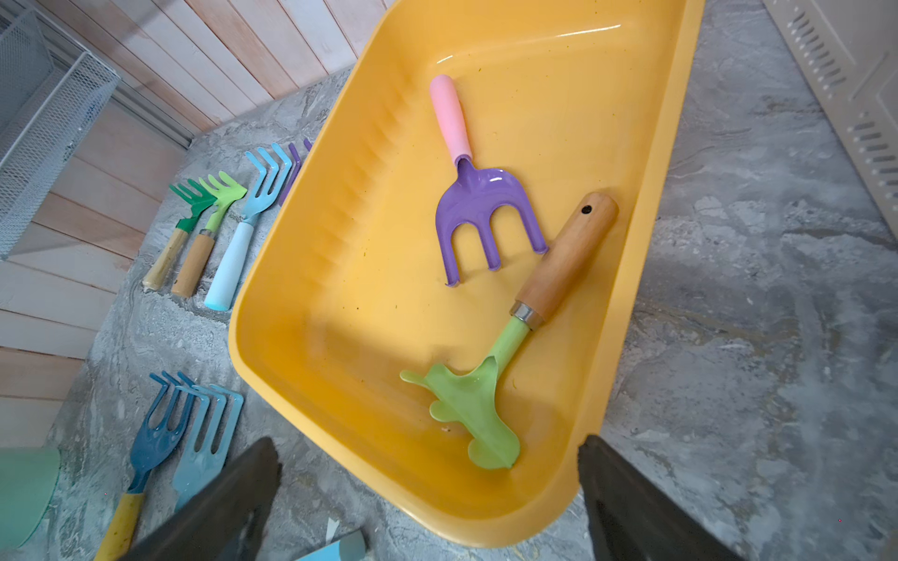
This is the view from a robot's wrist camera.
What left/right and up/down correction puts the purple hand rake at (479, 204) dead ahead of the jaws, in centimeters?

right: 3.5, up: 2.7

Looking at this photo, what's the depth of the yellow storage box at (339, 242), in centimeters?

28.0

Should you shift left or right to be lined up with the green hand rake at (474, 408)?

right

How far must I translate sideways so my jaws align with the yellow storage box, in centimeters?

left: 8.4

